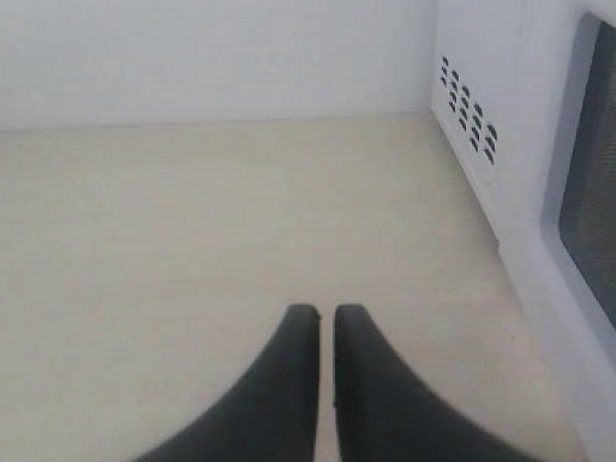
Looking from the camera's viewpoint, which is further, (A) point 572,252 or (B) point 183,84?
(B) point 183,84

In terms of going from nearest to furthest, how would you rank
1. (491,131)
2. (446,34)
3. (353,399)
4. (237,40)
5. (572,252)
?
(353,399) < (572,252) < (491,131) < (446,34) < (237,40)

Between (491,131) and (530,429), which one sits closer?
(530,429)

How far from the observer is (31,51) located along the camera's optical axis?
63.2cm

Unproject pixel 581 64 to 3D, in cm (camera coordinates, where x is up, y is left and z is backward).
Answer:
(8.2, -13.4, -28.4)

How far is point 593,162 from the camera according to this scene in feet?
0.943

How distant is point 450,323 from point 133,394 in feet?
0.668

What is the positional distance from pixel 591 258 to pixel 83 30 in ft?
1.772

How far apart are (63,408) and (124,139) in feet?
1.213

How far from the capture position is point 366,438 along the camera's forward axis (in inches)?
2.74

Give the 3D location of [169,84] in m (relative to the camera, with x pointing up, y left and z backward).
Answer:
(0.161, 0.151, -0.651)

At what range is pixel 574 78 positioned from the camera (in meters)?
0.294

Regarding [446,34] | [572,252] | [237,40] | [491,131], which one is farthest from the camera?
[237,40]

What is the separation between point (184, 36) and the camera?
617 mm

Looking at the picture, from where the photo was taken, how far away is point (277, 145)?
2.047 feet

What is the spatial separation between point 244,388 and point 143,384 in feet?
1.009

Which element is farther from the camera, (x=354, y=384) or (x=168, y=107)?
(x=168, y=107)

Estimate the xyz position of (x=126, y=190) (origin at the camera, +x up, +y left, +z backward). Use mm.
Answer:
(39, 171, -568)

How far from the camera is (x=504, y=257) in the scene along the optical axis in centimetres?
42.1

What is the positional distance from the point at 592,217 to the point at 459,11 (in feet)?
0.910

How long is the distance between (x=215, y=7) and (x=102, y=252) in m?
0.277

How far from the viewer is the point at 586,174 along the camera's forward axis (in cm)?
29.7

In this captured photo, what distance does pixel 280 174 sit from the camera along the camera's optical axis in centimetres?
57.3
